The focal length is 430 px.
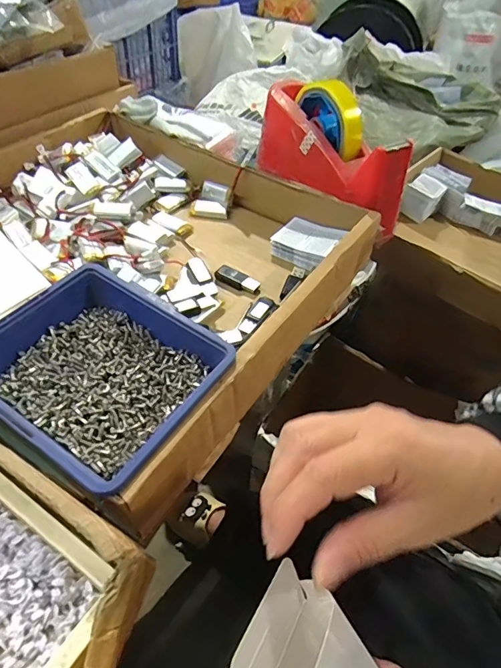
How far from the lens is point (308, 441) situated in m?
0.210

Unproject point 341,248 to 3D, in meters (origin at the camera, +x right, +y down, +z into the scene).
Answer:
(0.079, -0.075, 0.380)

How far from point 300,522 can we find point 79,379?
185mm

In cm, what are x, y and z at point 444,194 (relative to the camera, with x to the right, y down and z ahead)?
(35.0, -25.1, 78.1)

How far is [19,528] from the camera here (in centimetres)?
24.4

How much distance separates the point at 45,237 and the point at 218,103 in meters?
1.012

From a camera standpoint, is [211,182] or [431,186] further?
[431,186]

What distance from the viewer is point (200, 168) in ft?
1.665

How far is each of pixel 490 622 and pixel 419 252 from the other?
447 millimetres

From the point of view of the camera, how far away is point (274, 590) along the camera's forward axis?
0.217 meters

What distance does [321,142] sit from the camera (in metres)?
0.450

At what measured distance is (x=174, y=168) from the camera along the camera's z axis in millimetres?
518

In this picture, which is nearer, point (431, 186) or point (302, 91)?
point (302, 91)

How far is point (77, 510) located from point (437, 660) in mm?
305

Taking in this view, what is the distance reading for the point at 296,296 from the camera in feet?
1.085

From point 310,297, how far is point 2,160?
37.1 cm

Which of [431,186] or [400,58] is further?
[400,58]

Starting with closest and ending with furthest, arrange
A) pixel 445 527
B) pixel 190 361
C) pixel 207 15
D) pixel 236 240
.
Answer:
pixel 445 527 → pixel 190 361 → pixel 236 240 → pixel 207 15

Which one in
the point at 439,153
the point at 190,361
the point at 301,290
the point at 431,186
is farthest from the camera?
the point at 439,153

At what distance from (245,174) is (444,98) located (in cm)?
120.2

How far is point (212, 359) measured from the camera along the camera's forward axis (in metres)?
0.299

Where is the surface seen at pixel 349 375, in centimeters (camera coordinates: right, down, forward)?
(19.4, 8.2, 84.8)

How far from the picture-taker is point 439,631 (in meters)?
0.357
